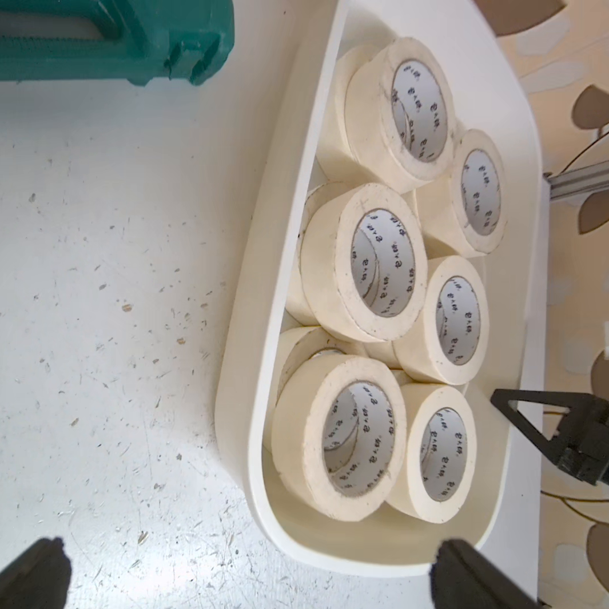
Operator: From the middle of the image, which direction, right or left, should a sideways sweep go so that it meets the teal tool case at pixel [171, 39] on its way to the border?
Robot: Left.
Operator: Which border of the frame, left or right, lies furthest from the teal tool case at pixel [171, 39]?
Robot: Right.
